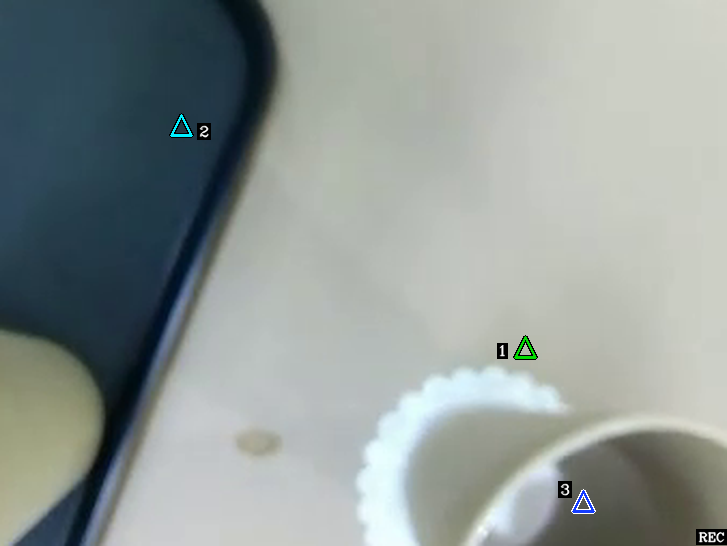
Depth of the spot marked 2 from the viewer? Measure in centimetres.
It's about 30.7 centimeters away.
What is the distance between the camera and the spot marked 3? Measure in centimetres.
I'd estimate 28.7 centimeters.
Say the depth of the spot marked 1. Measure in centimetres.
That's 31.4 centimeters.
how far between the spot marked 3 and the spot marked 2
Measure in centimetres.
About 21.7 centimeters apart.
